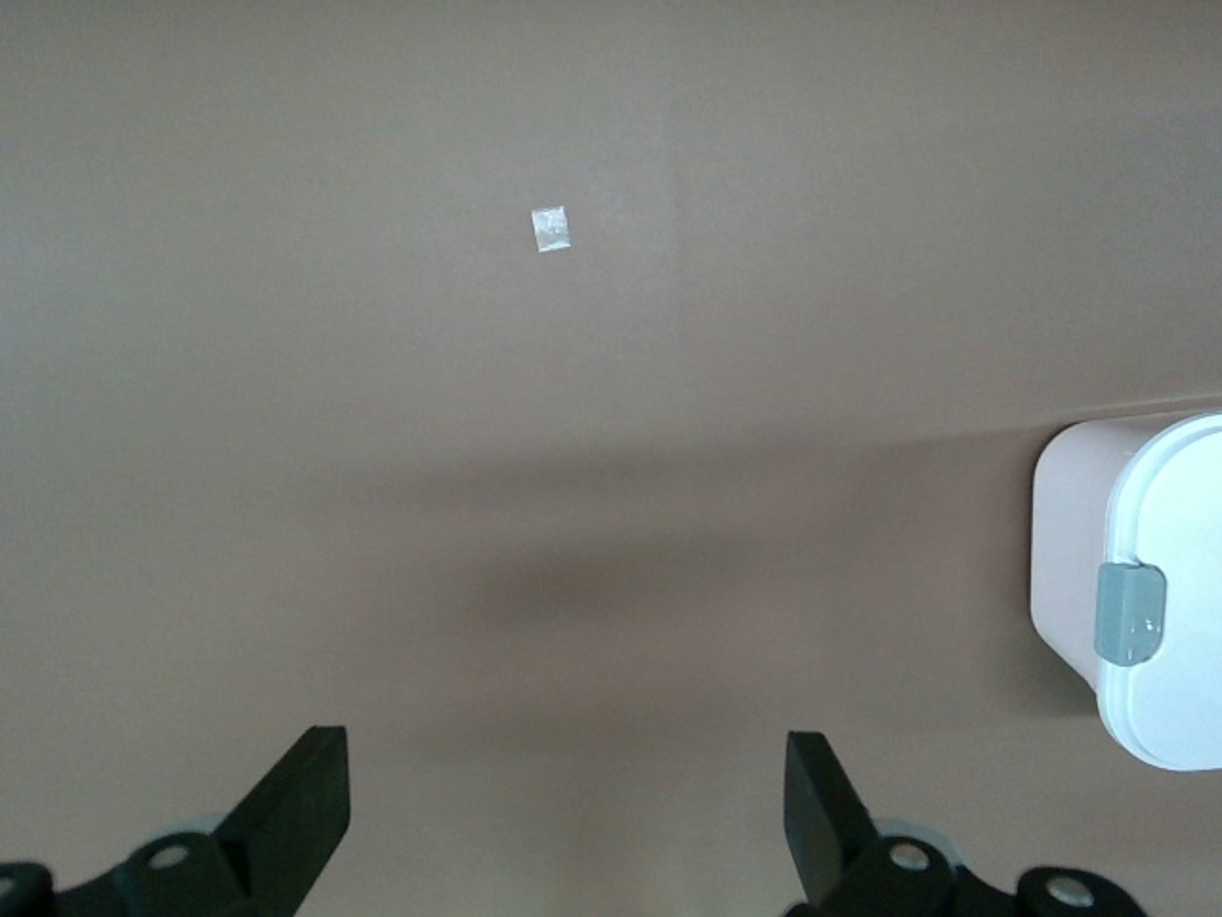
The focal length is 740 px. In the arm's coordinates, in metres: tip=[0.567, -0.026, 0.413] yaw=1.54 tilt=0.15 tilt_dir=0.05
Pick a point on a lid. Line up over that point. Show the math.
Lid: pixel (1159, 577)
Spot straight below the gripper: (596, 421)
Error right in the picture ~ 0.336 m
Error up in the picture ~ -0.076 m
Picture right, in the arm's axes = (cos(yaw), sin(yaw)) = (cos(1.54), sin(1.54)) = (0.031, 1.000)
Picture up, in the arm's axes = (-sin(yaw), cos(yaw)) = (-1.000, 0.031)
Move = error right * picture right + error up * picture up = 0.336 * (0.031, 1.000) + (-0.076) * (-1.000, 0.031) = (0.086, 0.334) m
Target = tip + move = (0.567, -0.026) + (0.086, 0.334) = (0.653, 0.308) m
Length of the move = sqrt(0.086**2 + 0.334**2) = 0.345 m
Lined up already (within 0.02 m)? 0.345 >= 0.02, so no
